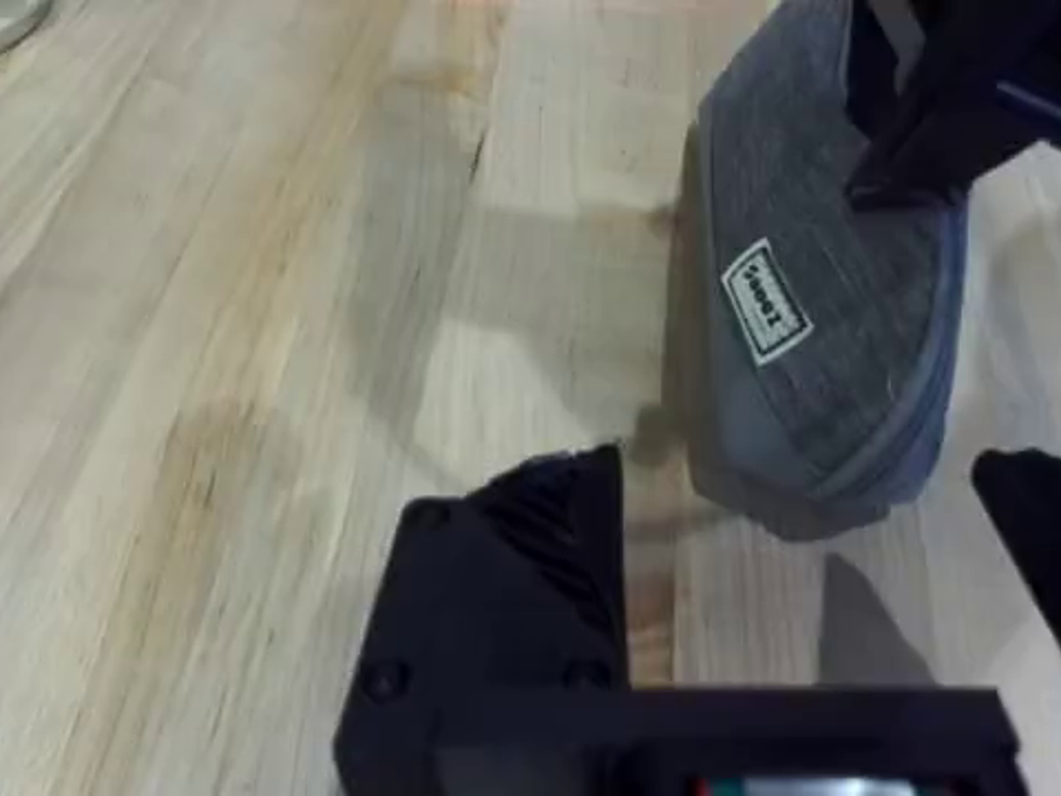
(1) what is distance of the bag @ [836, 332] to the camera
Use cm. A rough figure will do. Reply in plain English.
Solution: The camera is separated from the bag @ [836, 332] by 23 cm.
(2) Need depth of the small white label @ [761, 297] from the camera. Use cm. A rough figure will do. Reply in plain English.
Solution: The distance from the camera to the small white label @ [761, 297] is 25 cm.
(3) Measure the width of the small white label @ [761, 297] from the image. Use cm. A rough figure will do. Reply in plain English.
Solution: The small white label @ [761, 297] is roughly 2 cm across.
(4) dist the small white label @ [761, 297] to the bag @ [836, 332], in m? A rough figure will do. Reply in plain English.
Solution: Measured point to point, the small white label @ [761, 297] and the bag @ [836, 332] are 0.03 m apart.
